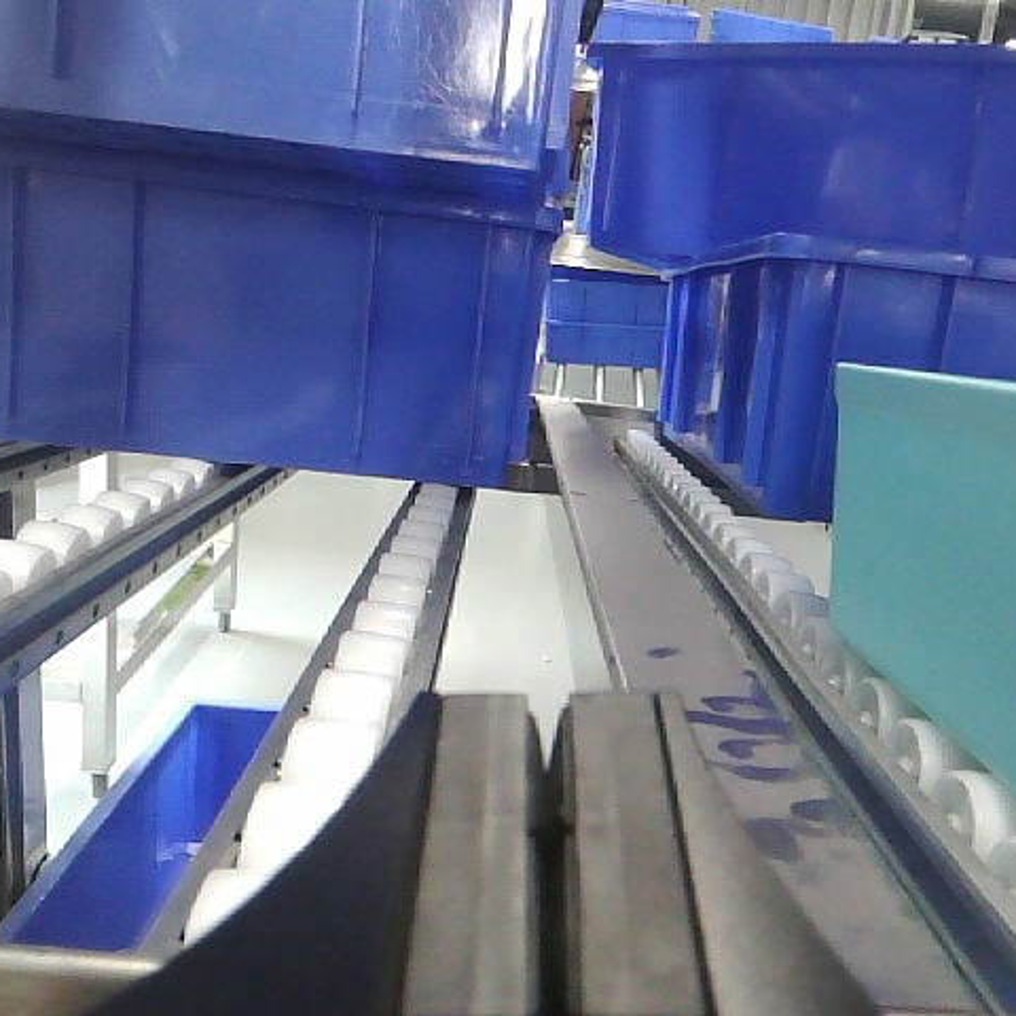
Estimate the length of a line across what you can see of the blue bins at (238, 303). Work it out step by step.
Physical size ≈ 17.3 cm
Edge pixels: (222, 461), (253, 168)
Size in pixels = √((253 − 222)² + (461 − 168)²) = 295 px
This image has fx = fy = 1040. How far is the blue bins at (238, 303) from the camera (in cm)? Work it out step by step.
Depth = focal length × physical size ÷ size in pixels = 1040 × 17.3 ÷ 295 = 61.0 cm
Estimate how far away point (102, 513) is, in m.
0.570
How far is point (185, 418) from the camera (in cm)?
62.8
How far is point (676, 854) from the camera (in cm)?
8.2
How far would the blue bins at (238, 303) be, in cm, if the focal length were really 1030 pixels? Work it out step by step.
Depth = focal length × physical size ÷ size in pixels = 1030 × 17.3 ÷ 295 = 60.4 cm
